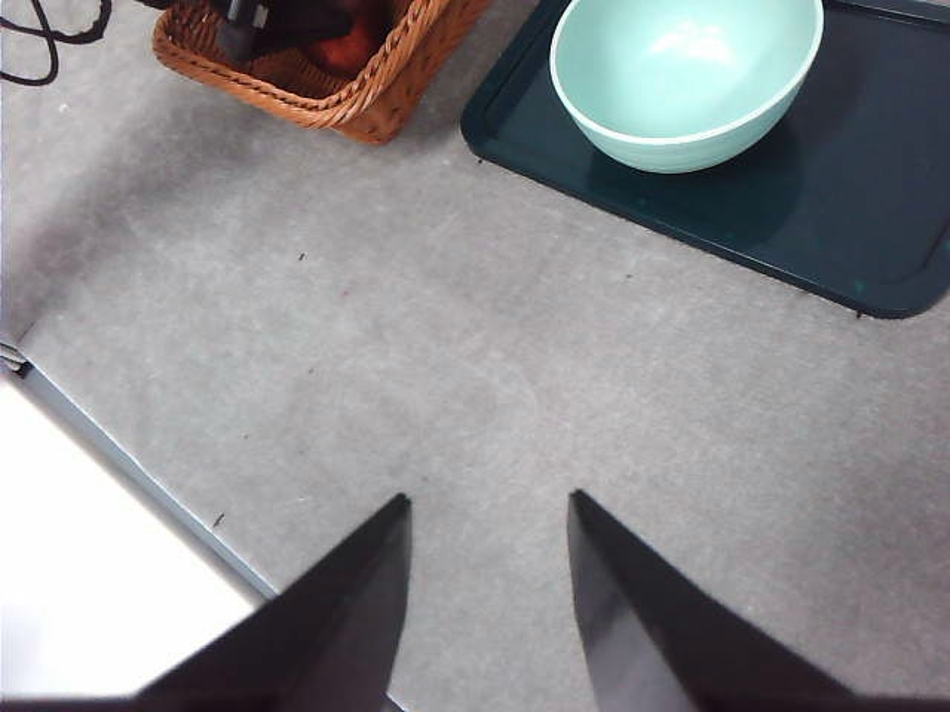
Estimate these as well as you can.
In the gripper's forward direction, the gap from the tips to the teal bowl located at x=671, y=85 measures 28.8 centimeters.
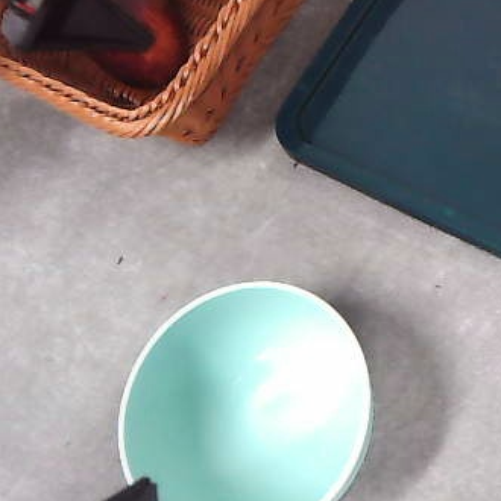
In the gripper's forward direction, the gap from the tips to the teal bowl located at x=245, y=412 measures 21.8 centimeters.
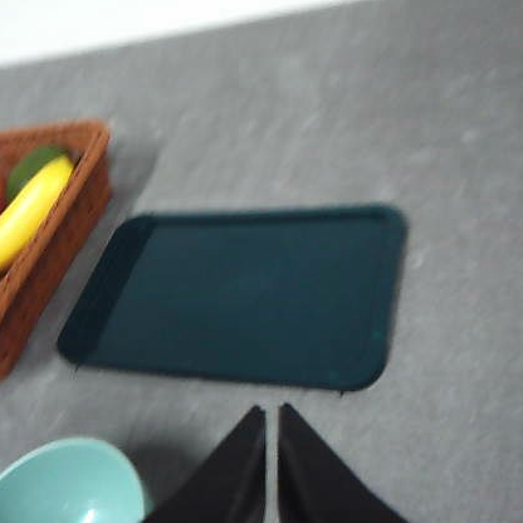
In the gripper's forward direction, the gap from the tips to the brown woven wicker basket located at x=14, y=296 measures 30.7 centimeters.
